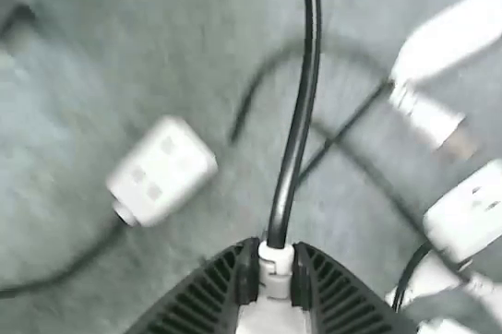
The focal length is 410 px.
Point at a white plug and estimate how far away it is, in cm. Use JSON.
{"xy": [171, 162], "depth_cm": 21.6}
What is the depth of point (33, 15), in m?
0.232
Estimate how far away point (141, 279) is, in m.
0.234
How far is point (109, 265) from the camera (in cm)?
23.3
